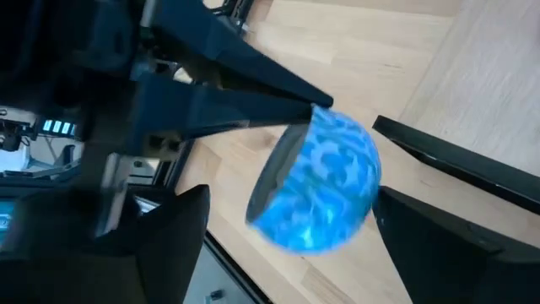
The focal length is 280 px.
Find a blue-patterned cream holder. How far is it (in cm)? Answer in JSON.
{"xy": [314, 197], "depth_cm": 9.0}
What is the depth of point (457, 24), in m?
0.199
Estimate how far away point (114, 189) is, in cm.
10.5
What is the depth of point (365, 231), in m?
0.359
